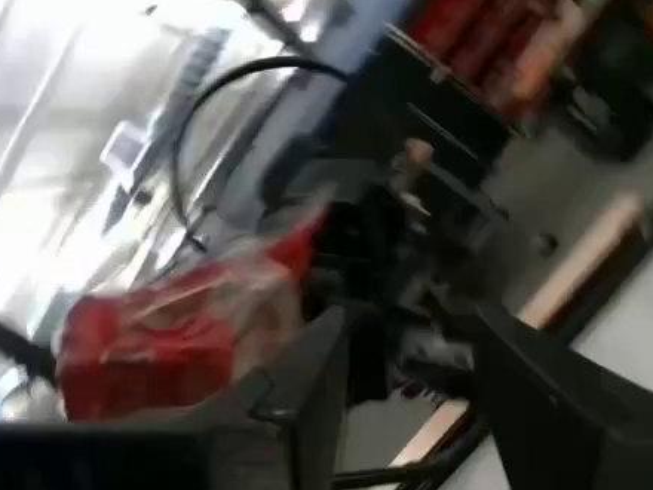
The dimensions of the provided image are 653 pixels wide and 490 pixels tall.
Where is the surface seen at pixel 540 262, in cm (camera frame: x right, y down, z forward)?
(122.7, 9.8, 264.6)

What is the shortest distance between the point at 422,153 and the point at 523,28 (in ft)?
5.172

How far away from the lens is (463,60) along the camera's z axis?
3.591 meters

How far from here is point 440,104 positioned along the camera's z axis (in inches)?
150.87

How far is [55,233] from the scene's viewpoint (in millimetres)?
3532

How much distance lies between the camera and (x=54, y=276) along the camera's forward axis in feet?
12.186

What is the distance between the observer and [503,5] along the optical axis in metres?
3.387

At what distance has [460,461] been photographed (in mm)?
723

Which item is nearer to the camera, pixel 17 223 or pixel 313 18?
pixel 17 223

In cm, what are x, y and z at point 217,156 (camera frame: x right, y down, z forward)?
(-97.1, -79.4, 437.9)

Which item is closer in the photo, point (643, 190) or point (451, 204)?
point (643, 190)

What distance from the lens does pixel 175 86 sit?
3.617 meters

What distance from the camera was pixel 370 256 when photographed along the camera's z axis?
0.254 metres

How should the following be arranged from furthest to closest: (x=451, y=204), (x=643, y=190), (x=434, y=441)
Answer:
1. (x=451, y=204)
2. (x=643, y=190)
3. (x=434, y=441)

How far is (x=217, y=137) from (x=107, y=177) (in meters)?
1.060

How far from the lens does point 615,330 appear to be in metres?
0.600

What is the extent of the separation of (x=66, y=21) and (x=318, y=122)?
2004 mm

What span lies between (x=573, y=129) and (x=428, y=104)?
4.691 feet

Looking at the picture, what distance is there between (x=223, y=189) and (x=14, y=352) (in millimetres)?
3781

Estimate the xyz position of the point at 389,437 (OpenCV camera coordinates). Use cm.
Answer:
(38.3, 115.7, 286.0)

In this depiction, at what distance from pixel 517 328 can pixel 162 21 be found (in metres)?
3.615

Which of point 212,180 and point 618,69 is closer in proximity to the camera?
point 618,69

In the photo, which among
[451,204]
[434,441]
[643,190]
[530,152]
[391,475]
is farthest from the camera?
[530,152]
